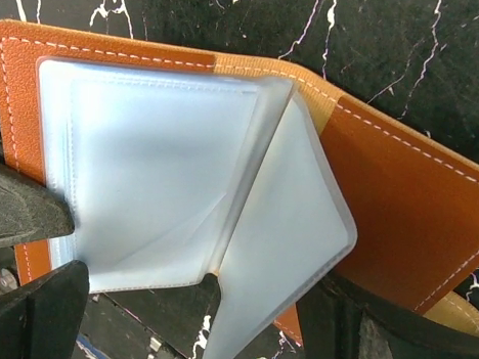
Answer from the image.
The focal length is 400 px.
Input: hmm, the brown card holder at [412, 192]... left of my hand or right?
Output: Right, I think.
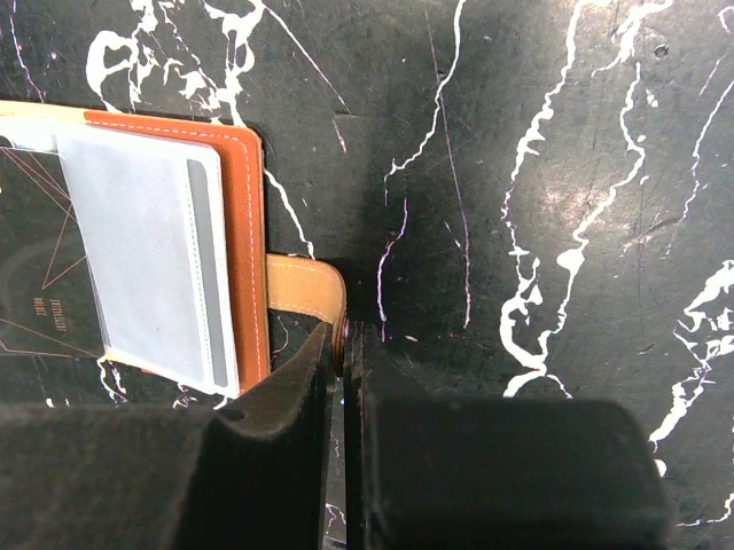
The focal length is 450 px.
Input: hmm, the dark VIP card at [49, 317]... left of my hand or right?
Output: Left, I think.
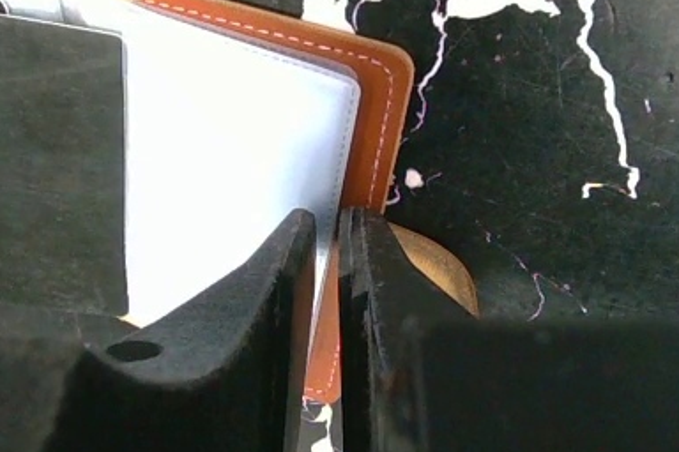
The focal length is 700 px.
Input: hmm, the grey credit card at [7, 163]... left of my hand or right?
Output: Left, I think.
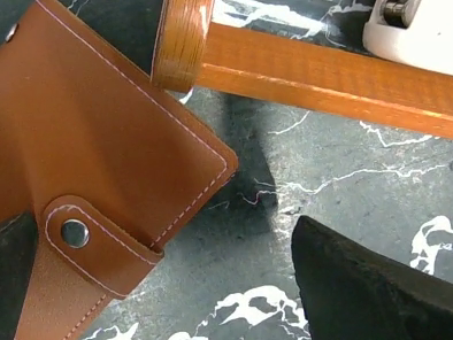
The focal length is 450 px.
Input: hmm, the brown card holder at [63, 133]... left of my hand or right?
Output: Left, I think.
